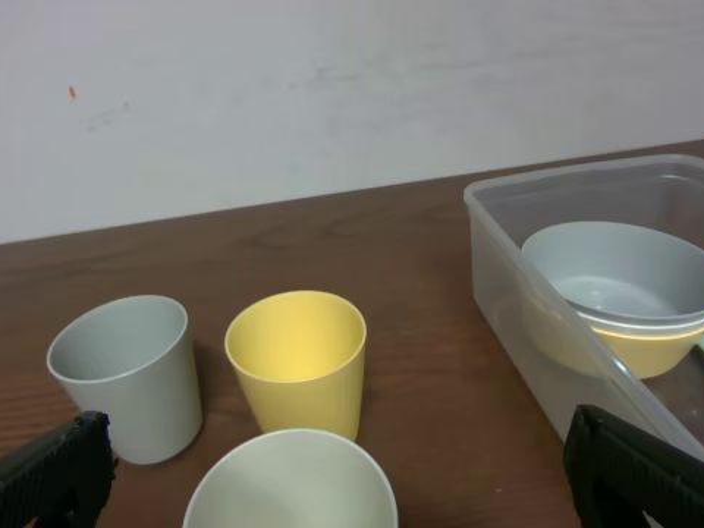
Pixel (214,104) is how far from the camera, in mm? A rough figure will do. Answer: 519 millimetres.
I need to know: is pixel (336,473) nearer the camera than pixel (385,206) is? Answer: Yes.
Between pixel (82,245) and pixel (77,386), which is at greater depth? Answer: Pixel (82,245).
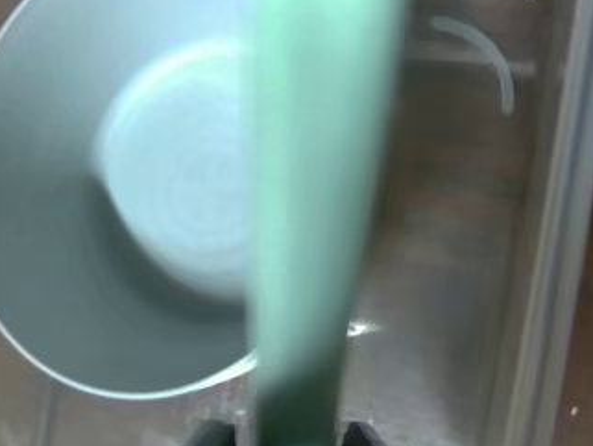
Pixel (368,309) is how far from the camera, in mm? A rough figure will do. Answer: 189 millimetres.
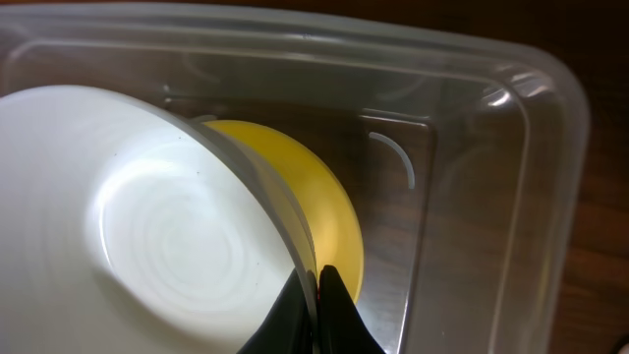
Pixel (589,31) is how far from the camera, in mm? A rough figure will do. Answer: 160 millimetres.
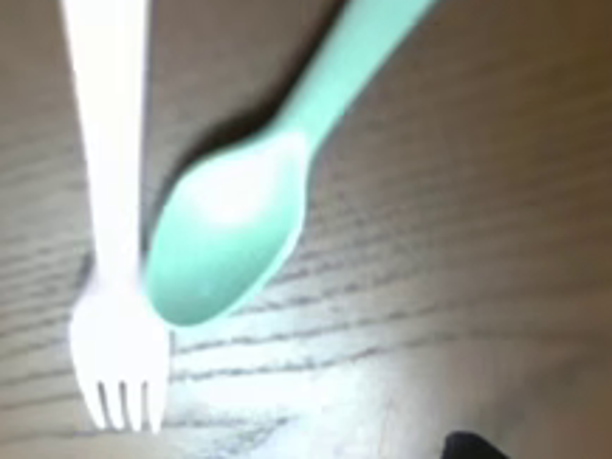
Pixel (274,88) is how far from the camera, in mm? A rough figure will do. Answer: 222 millimetres.
